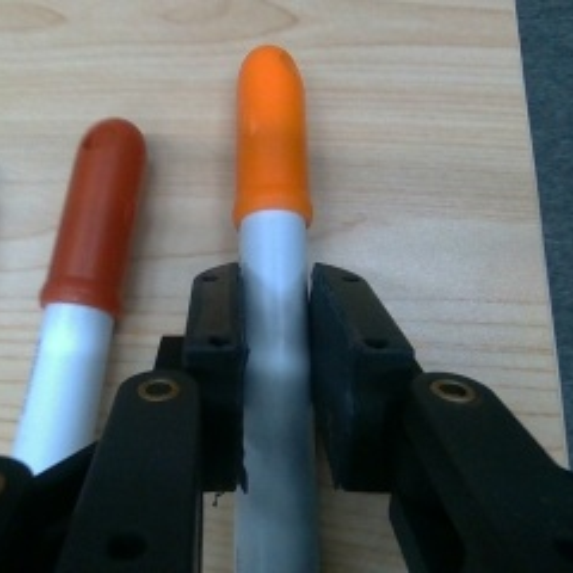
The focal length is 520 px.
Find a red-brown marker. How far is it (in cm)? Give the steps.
Location: (94, 216)
Edge pixels: (41, 289), (121, 303)
Apparent size = √((121 − 41)² + (303 − 289)²) = 81 px
Actual size ≈ 1.7 cm
Distance = focal length × actual size ÷ apparent size = 520 × 1.7 ÷ 81 = 10.9 cm
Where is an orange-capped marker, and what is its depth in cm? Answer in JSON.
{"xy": [270, 132], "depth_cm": 10.2}
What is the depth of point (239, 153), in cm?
10.6
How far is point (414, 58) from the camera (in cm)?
14.1
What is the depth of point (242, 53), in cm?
14.4
